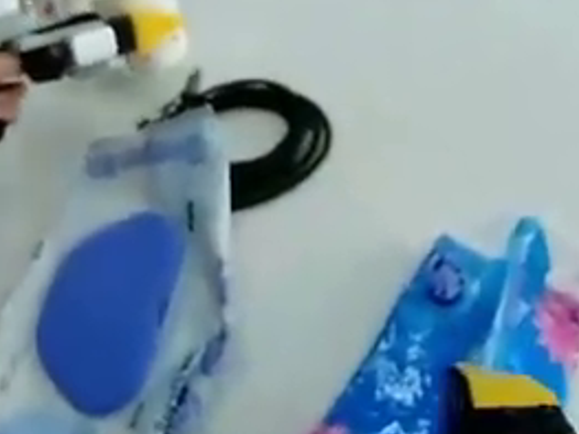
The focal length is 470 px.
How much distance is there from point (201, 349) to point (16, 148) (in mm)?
273

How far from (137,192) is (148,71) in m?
0.147

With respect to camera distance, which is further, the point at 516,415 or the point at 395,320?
the point at 395,320

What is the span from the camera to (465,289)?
0.188 meters

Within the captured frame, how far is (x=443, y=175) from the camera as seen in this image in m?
0.241

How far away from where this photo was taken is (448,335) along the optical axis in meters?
0.178

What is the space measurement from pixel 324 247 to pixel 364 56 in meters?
0.160

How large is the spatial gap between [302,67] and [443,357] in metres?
0.228

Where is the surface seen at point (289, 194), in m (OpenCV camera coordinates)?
(0.000, -0.012, 0.255)

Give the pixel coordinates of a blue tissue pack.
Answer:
[448,391]

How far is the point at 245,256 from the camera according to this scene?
0.774ft

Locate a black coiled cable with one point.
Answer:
[260, 137]

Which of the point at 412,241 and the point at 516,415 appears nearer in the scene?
the point at 516,415

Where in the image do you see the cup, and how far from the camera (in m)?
(153, 5), 0.303 m

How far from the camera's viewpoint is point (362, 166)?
0.257m

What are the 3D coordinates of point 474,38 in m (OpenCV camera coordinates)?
(0.141, -0.122, 0.304)

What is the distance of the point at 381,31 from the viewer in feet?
1.090

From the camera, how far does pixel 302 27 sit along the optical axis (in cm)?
36.0

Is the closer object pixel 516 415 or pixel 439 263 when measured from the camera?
pixel 516 415

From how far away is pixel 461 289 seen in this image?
18.8 centimetres
